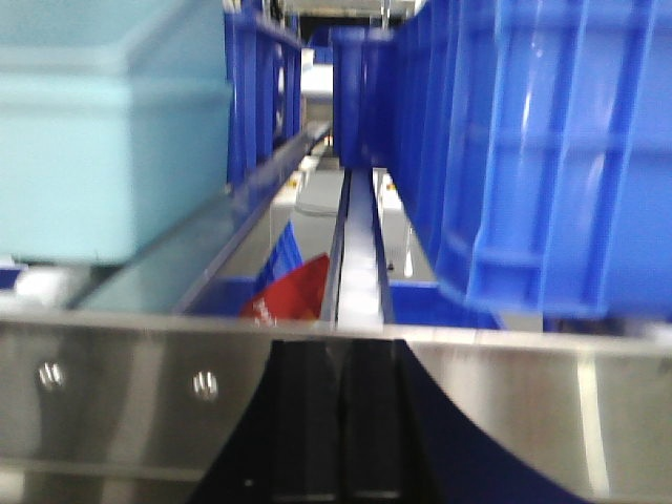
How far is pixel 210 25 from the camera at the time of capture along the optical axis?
1.393 feet

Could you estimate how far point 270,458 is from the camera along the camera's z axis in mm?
76

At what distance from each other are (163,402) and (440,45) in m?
0.25

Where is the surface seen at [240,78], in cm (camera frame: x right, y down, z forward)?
(-9.3, -15.4, 50.8)

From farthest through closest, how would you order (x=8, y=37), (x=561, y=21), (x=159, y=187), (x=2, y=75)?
(x=8, y=37), (x=159, y=187), (x=2, y=75), (x=561, y=21)

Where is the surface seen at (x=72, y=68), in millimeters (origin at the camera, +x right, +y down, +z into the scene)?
(-129, -82, 255)

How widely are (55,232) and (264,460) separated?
25.5 cm

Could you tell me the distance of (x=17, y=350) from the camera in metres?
0.21

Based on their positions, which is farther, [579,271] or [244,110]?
[244,110]

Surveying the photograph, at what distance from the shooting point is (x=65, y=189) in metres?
0.28

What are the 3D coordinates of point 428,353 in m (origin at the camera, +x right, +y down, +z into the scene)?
(0.040, 0.051, 0.221)

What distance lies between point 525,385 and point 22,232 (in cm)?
26.6

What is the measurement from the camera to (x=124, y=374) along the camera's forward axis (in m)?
0.21

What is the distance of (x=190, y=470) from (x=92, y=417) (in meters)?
0.05

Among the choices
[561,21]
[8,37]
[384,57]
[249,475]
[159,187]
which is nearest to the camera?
[249,475]

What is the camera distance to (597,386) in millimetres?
209

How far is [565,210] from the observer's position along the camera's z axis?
0.746 feet

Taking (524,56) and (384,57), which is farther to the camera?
(384,57)

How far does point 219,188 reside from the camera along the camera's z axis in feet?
1.58

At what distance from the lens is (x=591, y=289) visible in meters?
0.23

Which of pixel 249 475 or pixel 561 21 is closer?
pixel 249 475

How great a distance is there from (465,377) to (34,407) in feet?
0.58

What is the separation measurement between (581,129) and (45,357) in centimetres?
24.0
